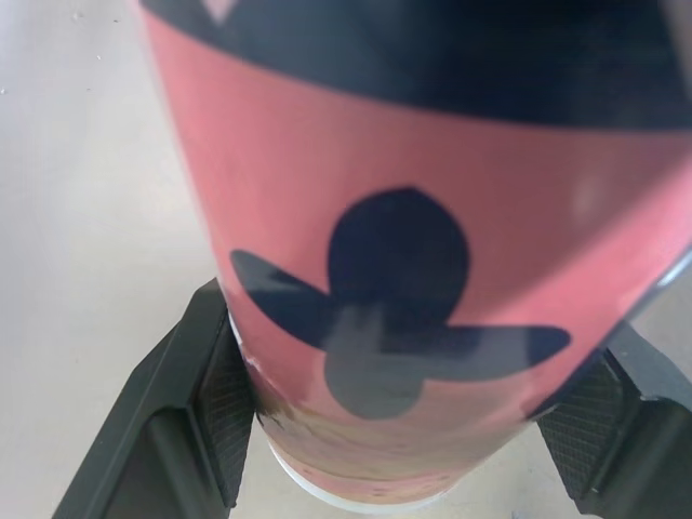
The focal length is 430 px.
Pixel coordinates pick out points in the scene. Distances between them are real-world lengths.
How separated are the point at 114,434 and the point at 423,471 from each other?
0.157ft

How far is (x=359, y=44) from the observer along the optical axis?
0.122 ft

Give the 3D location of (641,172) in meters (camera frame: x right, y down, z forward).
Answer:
(0.030, -0.009, 0.043)

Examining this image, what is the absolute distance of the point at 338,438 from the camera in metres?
0.063

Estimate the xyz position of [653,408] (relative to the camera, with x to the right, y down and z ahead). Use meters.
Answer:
(0.042, 0.020, 0.058)

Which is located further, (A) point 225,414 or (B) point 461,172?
(A) point 225,414

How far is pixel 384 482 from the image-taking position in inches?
2.85

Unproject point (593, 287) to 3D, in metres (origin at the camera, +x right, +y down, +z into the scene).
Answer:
(0.031, 0.003, 0.052)

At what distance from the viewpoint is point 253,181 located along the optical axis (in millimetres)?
49

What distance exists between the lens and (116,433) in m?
0.056

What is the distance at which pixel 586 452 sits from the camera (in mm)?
67

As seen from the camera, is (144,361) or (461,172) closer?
(461,172)

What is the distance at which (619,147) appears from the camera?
0.041m

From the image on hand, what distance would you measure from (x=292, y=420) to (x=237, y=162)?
0.133ft

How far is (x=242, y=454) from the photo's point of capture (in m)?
0.073

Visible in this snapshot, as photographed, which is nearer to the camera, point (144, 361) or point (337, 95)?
point (337, 95)

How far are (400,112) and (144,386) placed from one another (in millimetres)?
50

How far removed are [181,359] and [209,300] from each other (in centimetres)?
1.2

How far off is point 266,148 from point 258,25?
0.47 inches

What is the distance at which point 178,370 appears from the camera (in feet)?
0.199
